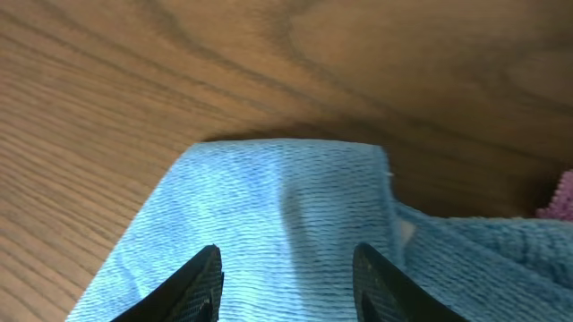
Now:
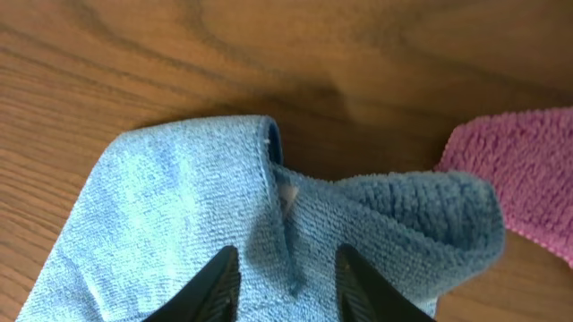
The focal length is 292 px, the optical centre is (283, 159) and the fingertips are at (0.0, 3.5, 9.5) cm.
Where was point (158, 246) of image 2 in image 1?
[228, 266]
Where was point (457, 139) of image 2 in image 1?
[570, 185]
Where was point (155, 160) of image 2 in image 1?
[241, 177]
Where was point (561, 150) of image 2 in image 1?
out of view
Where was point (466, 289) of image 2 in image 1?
out of view
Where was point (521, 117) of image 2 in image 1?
out of view
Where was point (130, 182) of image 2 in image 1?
[206, 197]
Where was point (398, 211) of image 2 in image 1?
[531, 261]
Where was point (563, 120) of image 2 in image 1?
out of view
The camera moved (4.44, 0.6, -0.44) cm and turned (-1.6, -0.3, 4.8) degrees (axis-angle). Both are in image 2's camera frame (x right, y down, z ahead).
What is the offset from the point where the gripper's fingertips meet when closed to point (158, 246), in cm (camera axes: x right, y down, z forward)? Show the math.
In image 1: (228, 266)
Lens distortion: small
Without the rotation = (228, 266) rotated by (1.6, 0.3, -4.8) degrees = (239, 261)
Shift in x = 239 - 158 = 81 px
Pixels from centre = 239 - 283 = -44 px
Depth = (focal length × move right - pixels from centre × move ahead) / shift = (292 × 4.44 - (-44) × (-0.44)) / 81 = (1296.48 - 19.36) / 81 = 1277.12 / 81 = 15.8 cm
Right of the camera = (x - centre x) × depth / focal length = (158 - 283) × 15.8 / 292 = -6.8 cm
Down from the camera = (y - centre y) × depth / focal length = (246 - 159) × 15.8 / 292 = 4.7 cm
Offset = (right, down, depth) - fingertips = (-6.8, 4.7, 15.8) - (0.0, 3.5, 9.5) = (-6.8, 1.2, 6.3) cm
Would the fingertips close on that exact spot? no
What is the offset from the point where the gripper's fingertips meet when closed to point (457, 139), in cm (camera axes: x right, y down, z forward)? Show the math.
In image 1: (570, 185)
Lens distortion: small
Without the rotation = (570, 185) rotated by (1.6, 0.3, -4.8) degrees = (574, 153)
Shift in x = 574 - 457 = 117 px
Pixels from centre = 574 - 283 = 291 px
Depth = (focal length × move right - pixels from centre × move ahead) / shift = (292 × 4.44 - 291 × (-0.44)) / 117 = (1296.48 - (-128.04)) / 117 = 1424.52 / 117 = 12.2 cm
Right of the camera = (x - centre x) × depth / focal length = (457 - 283) × 12.2 / 292 = 7.3 cm
Down from the camera = (y - centre y) × depth / focal length = (139 - 159) × 12.2 / 292 = -0.8 cm
Offset = (right, down, depth) - fingertips = (7.3, -0.8, 12.2) - (0.0, 3.5, 9.5) = (7.3, -4.3, 2.7) cm
Would the fingertips close on that exact spot? no
